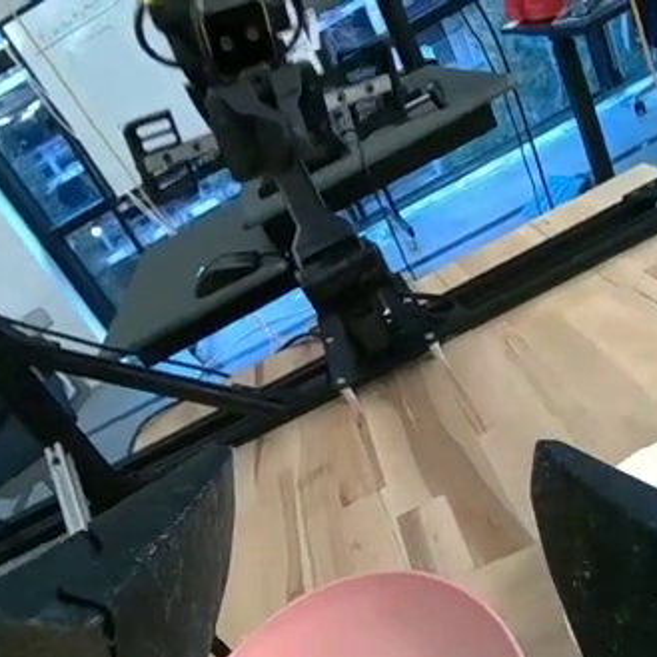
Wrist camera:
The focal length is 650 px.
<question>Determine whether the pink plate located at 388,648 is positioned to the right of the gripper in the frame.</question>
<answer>Yes</answer>
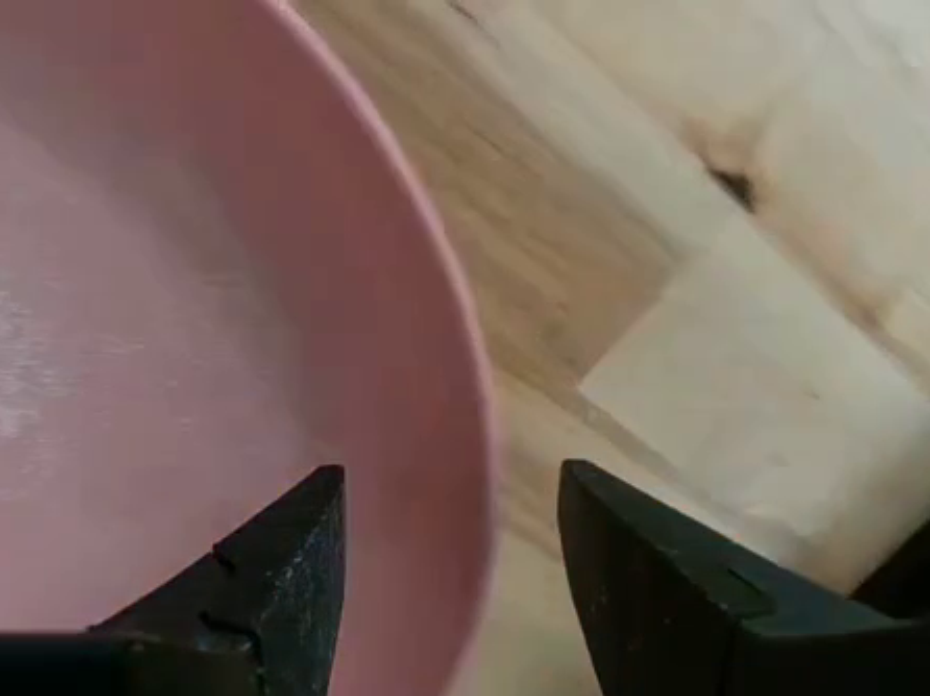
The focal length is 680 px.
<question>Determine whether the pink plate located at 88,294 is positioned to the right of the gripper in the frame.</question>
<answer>No</answer>
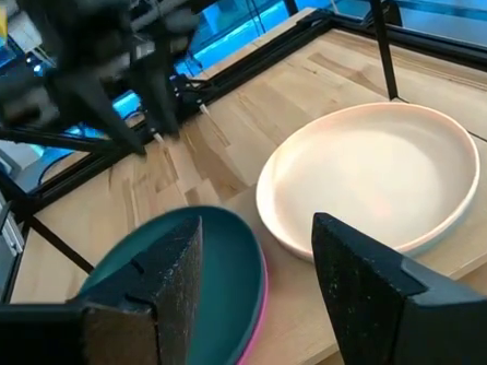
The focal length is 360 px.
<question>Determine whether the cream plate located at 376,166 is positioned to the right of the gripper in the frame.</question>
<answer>Yes</answer>
